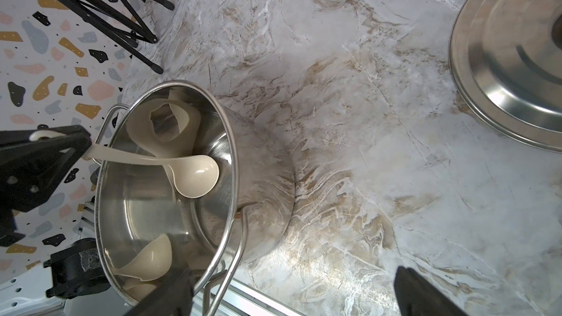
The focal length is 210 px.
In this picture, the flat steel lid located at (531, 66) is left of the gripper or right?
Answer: To line up with the flat steel lid located at (531, 66), the gripper must shift right.
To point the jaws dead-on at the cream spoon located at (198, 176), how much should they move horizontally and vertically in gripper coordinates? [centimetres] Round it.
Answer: The sideways and vertical offset from the gripper's axis to the cream spoon located at (198, 176) is 20cm to the left and 14cm down.
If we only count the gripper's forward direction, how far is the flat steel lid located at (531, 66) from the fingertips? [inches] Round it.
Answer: Only counting the approach direction, the flat steel lid located at (531, 66) is forward of the fingertip plane by 8in.
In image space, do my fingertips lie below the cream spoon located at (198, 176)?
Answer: Yes.
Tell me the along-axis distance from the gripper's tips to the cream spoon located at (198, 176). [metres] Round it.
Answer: Measured along the approach axis, the fingertips are short of the cream spoon located at (198, 176) by 0.31m.
